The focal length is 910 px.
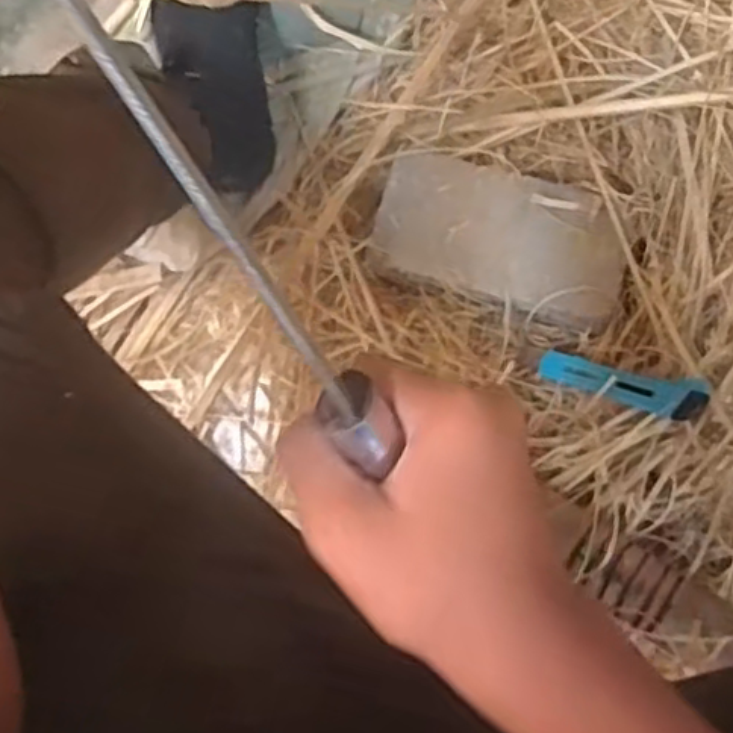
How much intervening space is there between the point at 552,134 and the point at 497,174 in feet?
0.22

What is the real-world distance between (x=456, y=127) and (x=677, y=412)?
320mm

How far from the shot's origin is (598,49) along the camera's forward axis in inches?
29.49

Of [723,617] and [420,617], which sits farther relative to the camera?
[723,617]

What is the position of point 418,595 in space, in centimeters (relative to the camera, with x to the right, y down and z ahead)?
(1.9, 7.4, 31.1)

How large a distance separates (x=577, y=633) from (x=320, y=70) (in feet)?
1.98

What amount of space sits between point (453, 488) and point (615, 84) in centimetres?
52.6

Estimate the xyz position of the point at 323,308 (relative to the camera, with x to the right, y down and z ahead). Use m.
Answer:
(-0.034, -0.052, 0.785)

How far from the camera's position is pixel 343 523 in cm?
31.2

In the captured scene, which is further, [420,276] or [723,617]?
[420,276]

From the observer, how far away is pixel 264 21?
77.0 cm

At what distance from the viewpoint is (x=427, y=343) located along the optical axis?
2.467ft

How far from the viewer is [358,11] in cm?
76.4

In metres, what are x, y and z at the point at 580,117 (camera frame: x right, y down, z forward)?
(0.181, -0.210, 0.730)

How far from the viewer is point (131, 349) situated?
79.9 cm

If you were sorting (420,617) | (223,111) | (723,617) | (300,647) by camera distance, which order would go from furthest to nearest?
(223,111) → (723,617) → (300,647) → (420,617)

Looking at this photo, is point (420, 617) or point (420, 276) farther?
point (420, 276)

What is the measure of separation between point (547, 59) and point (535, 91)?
4.1 cm

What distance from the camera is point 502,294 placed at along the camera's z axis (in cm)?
72.5

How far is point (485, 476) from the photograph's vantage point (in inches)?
12.47

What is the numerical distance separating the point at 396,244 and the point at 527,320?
4.92 inches

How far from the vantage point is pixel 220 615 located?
1.323 ft

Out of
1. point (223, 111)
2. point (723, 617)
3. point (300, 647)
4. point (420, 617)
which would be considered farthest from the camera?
point (223, 111)
